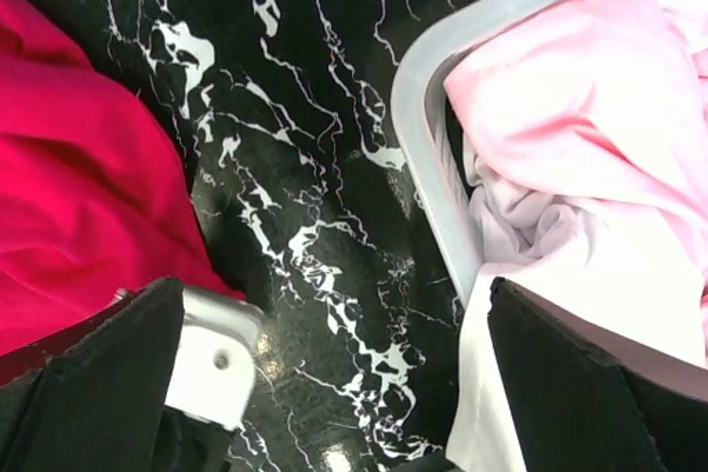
Estimate the left/right move needed to align the gripper with the red cloth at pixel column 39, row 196. Report lengths in cm. Round it. -> 16 cm to the left
How much does the wrist need to advance for the fingertips to be even with the red cloth, in cm? Round it. -> 12 cm
